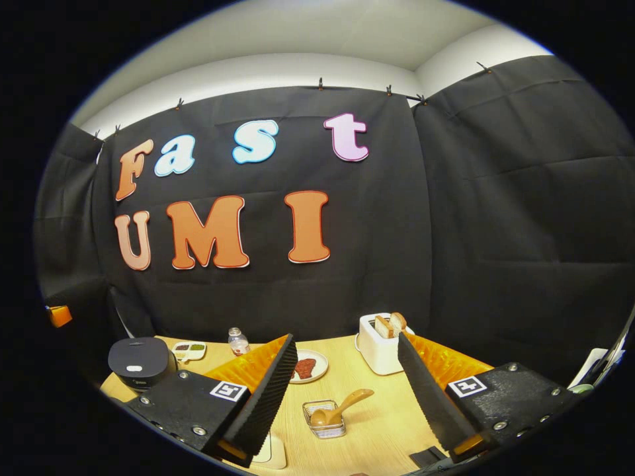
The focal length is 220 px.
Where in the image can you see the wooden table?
(375, 430)

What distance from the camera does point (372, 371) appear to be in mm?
517

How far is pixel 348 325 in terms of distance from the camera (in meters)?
0.869

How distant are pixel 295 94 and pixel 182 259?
38.50 inches

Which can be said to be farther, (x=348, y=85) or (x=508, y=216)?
(x=348, y=85)

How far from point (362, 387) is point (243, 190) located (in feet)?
2.861

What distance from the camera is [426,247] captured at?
2.831 feet

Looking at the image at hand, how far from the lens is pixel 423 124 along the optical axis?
856mm

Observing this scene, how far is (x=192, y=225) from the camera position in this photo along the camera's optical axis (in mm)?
757

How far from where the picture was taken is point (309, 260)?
0.836 meters

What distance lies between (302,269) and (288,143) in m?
0.596

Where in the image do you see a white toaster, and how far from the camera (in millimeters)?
(380,345), 479 millimeters

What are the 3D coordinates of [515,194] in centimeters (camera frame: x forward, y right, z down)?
(46.3, 65.4, -17.8)

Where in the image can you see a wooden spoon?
(344, 405)

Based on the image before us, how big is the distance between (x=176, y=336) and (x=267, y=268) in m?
0.647

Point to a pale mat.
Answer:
[265, 453]

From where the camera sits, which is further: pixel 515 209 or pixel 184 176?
pixel 184 176

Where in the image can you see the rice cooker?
(141, 362)

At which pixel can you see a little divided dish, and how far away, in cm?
[188,351], 62.9 cm

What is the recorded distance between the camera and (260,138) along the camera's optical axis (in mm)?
788

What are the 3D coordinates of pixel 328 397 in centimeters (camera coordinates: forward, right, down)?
(41.6, 1.0, 48.5)

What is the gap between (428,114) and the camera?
81.0cm

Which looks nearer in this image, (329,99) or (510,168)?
(510,168)
